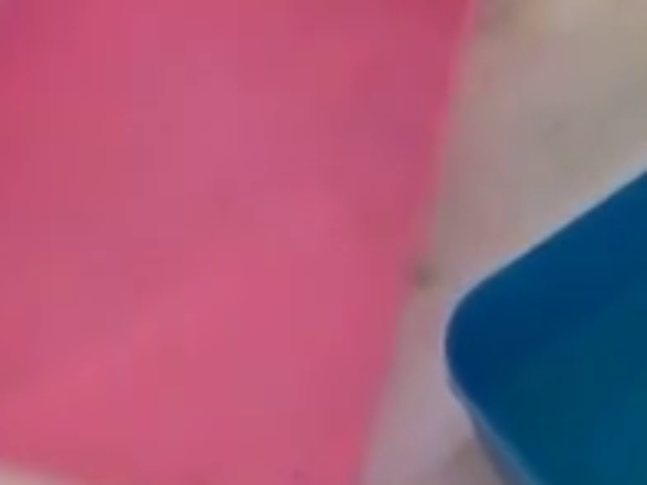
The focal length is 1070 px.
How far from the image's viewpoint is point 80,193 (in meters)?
0.35

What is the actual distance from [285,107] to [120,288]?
0.264 ft

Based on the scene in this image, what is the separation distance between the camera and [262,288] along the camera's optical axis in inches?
13.11

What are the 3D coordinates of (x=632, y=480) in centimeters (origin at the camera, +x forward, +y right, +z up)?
(29.4, 8.8, -6.7)

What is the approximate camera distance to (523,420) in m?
0.30

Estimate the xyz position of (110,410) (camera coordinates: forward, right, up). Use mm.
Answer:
(323, -64, -51)

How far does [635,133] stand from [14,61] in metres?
0.21

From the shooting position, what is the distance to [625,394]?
1.001ft

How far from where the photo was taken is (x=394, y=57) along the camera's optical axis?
0.36 metres

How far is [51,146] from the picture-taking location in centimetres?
36.5

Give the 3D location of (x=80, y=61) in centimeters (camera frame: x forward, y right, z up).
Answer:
(37.7, -8.2, 6.1)

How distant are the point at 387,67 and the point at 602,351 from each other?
4.65 inches

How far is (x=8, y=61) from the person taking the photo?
0.38m

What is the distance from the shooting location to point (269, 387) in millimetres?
319

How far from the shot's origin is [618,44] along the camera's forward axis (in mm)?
356
